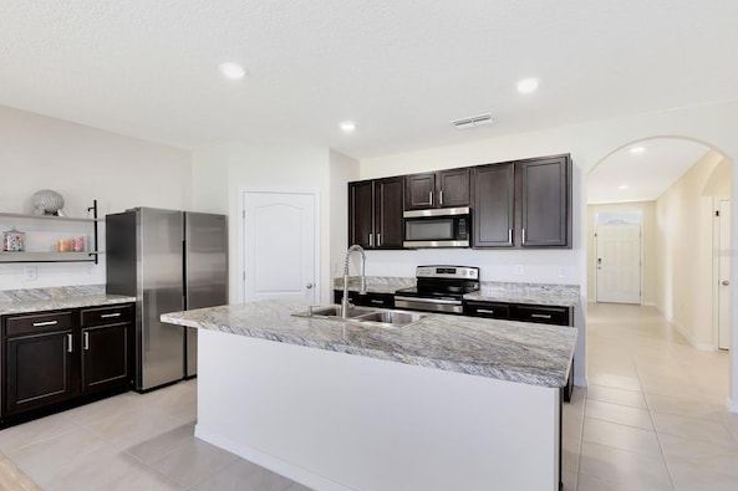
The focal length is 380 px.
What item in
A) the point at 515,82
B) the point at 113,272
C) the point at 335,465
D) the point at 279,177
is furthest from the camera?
the point at 279,177

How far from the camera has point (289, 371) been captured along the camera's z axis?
220cm

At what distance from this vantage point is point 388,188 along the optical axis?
14.9 feet

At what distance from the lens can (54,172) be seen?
348 centimetres

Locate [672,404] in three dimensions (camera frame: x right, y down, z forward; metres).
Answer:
(2.56, 1.35, 3.28)

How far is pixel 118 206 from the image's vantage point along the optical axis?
3941 millimetres

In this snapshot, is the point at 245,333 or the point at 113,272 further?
the point at 113,272

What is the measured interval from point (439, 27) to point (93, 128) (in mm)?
3514

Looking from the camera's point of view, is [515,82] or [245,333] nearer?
[245,333]

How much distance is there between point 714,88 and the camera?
2.97 m

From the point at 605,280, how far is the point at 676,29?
28.5 feet

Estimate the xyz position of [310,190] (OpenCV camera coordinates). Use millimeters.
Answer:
(-694, -644, 4516)

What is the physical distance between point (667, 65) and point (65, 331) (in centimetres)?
484

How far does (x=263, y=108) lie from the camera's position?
330 centimetres

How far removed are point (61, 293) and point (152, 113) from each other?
1.87 m

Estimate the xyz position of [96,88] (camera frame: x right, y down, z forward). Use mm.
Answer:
(-2055, -1180, 2857)

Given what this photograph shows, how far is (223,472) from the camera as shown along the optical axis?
7.28 feet

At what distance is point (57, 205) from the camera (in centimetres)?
332

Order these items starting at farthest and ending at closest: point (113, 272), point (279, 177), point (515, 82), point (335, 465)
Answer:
1. point (279, 177)
2. point (113, 272)
3. point (515, 82)
4. point (335, 465)

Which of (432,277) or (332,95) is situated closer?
(332,95)

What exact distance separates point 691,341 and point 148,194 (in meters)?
7.30

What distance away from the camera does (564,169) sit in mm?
3528

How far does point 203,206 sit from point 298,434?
3.27 meters
